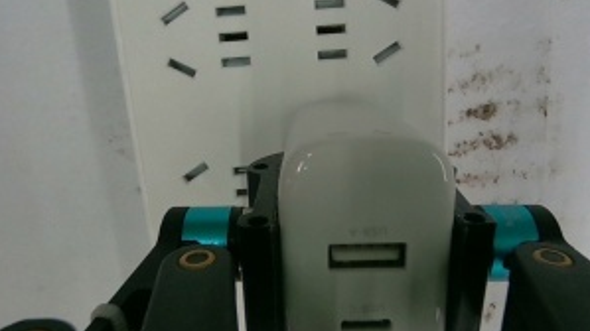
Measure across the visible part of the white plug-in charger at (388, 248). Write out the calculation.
Real span: about 3.0 cm
Endpoints: (283, 248), (448, 248)
Span in the image = 448 - 283 = 165 px
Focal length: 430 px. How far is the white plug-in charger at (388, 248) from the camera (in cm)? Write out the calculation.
Distance = focal length * real span / span in the image = 430 * 3.0 / 165 = 7.8 cm
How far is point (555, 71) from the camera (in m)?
0.141
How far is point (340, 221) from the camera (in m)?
0.075
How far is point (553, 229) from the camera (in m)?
0.083
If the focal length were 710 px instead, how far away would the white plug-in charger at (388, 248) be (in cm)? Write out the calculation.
Distance = focal length * real span / span in the image = 710 * 3.0 / 165 = 12.9 cm
